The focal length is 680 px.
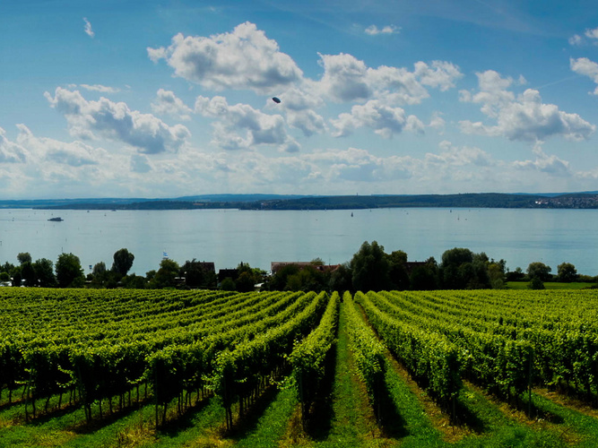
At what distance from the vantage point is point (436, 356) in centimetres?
1550

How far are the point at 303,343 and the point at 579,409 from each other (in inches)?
279

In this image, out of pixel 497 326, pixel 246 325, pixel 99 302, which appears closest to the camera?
pixel 497 326

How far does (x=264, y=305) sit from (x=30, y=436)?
34788 mm

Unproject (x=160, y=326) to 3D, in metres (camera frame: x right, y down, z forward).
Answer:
(-6.34, 4.79, 32.43)

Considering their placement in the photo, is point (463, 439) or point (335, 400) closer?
point (463, 439)

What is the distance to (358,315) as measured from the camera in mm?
43026

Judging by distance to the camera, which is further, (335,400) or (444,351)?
(335,400)

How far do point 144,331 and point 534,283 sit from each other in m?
58.2

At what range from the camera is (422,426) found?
1438 centimetres

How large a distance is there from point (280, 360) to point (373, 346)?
650cm

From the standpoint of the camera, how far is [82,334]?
81.4 feet

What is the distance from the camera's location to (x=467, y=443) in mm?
12640

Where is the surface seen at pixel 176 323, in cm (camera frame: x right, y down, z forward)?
(-601, 493, 3456)

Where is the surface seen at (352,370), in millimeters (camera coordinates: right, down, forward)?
(1883, 4978, 23176)

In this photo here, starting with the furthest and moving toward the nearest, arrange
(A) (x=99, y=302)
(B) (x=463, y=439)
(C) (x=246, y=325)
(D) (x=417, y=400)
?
(A) (x=99, y=302)
(C) (x=246, y=325)
(D) (x=417, y=400)
(B) (x=463, y=439)

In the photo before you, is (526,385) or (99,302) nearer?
(526,385)

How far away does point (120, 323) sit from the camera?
33.1 meters

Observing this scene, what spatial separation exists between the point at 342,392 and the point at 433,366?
160 inches

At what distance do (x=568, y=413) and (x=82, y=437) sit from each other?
34.0 ft

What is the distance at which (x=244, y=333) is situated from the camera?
24971 millimetres

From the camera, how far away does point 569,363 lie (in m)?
16.0

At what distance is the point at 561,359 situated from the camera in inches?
629
